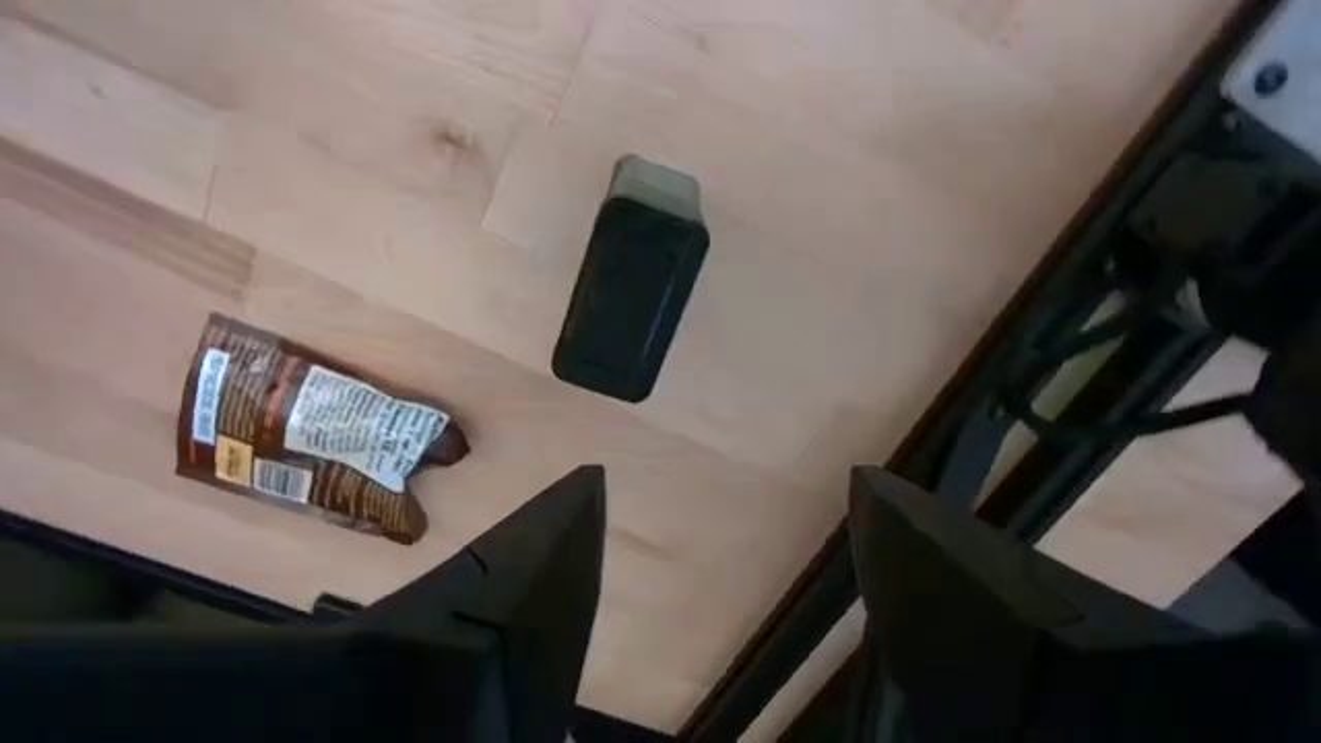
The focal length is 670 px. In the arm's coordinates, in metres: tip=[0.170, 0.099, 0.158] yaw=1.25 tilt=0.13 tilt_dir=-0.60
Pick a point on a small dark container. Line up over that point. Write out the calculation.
Small dark container: at (630, 279)
Spot straight below the gripper: (709, 222)
Error right in the picture ≈ -0.024 m
Error up in the picture ≈ 0.005 m (as if seen from straight overhead; perspective puts the point's pixel below the landing spot)
Picture right, in the arm's axes = (cos(yaw), sin(yaw)) = (cos(1.25), sin(1.25)) = (0.315, 0.949)
Picture up, in the arm's axes = (-sin(yaw), cos(yaw)) = (-0.949, 0.315)
Move = error right × picture right + error up × picture up = -0.024 × (0.315, 0.949) + 0.005 × (-0.949, 0.315) = (-0.012, -0.021) m
Goal = tip + move = (0.170, 0.099) + (-0.012, -0.021) = (0.158, 0.078) m
Length of the move = √((-0.012)² + (-0.021)²) = 0.024 m
Lined up before moving (within 0.02 m)? 0.024 ≥ 0.02, so no
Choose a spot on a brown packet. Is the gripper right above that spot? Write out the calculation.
Brown packet: at (312, 442)
Spot straight below the gripper: (709, 222)
Error right in the picture ≈ -0.167 m
Error up in the picture ≈ -0.090 m
Picture right, in the arm's axes = (cos(yaw), sin(yaw)) = (cos(1.25), sin(1.25)) = (0.315, 0.949)
Picture up, in the arm's axes = (-sin(yaw), cos(yaw)) = (-0.949, 0.315)
Move = error right × picture right + error up × picture up = -0.167 × (0.315, 0.949) + (-0.090) × (-0.949, 0.315) = (0.033, -0.187) m
Goal = tip + move = (0.170, 0.099) + (0.033, -0.187) = (0.203, -0.088) m
Length of the move = √(0.033² + (-0.187)²) = 0.190 m
Lined up (within 0.02 m)? 0.190 ≥ 0.02, so no
